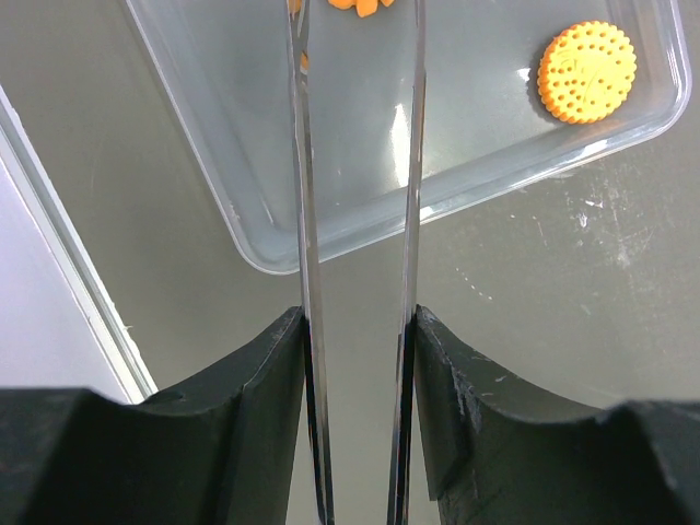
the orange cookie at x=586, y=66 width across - 0.047 m
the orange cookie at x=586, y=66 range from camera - 0.211 m
